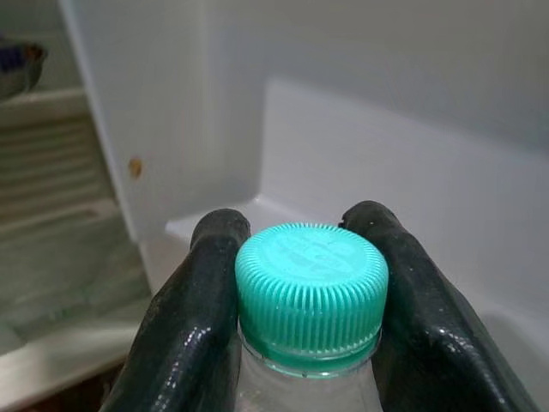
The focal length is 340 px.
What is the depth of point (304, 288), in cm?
6.1
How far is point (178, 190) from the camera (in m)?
0.266
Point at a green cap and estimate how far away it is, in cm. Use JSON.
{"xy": [311, 281], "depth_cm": 6.2}
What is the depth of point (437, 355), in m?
0.056
